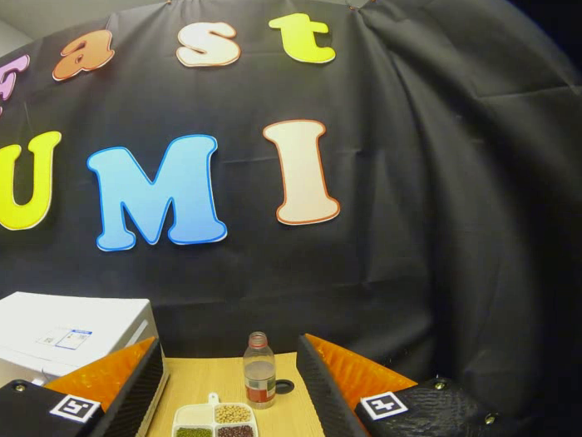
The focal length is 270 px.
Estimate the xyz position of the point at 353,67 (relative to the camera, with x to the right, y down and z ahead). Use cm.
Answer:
(23.0, -53.0, 69.6)

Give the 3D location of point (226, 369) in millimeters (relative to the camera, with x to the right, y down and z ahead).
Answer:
(-130, 403, 518)

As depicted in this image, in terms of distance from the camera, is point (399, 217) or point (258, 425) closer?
point (258, 425)

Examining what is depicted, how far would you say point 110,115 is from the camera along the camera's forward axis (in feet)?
1.74

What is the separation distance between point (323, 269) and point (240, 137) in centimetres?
42.4

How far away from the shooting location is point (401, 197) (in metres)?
0.67

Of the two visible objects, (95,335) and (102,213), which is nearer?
(95,335)

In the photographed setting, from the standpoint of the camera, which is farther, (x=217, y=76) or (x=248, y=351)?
(x=217, y=76)

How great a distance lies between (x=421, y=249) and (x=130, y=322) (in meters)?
0.70

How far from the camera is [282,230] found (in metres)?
0.64

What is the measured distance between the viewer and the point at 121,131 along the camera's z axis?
544 mm

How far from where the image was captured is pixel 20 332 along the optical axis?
22.5cm

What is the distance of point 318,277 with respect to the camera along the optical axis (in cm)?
65.8

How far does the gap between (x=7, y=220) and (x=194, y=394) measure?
74.3cm

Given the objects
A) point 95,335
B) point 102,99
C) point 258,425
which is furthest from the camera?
point 102,99

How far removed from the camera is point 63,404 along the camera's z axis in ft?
0.13

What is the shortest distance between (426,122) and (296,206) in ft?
1.51

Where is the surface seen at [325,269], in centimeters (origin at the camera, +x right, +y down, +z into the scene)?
(9.1, 14.3, 66.2)

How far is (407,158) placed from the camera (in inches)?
26.34

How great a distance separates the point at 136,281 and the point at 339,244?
52.6cm

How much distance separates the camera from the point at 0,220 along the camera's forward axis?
0.41 metres

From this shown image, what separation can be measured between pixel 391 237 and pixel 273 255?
31.5 centimetres

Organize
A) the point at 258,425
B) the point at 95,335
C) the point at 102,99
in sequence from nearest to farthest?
the point at 95,335
the point at 258,425
the point at 102,99
